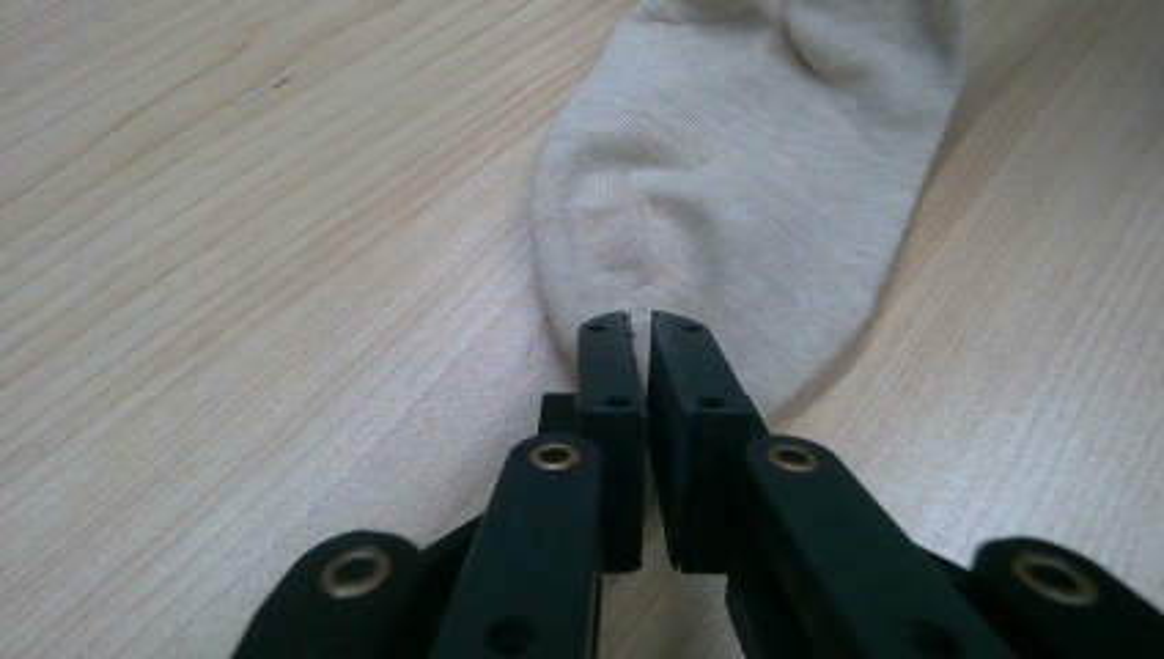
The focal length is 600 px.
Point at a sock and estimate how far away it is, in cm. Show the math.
Pixel: (742, 144)
Endpoints: (563, 113), (906, 221)
Span in pixels = √((906 − 563)² + (221 − 113)²) = 360 px
Physical span ≈ 7.8 cm
Depth = focal length × physical span ÷ span in pixels = 600 × 7.8 ÷ 360 = 13.0 cm
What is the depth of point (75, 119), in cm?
15.1
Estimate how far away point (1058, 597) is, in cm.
5.3
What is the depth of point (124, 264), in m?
0.130
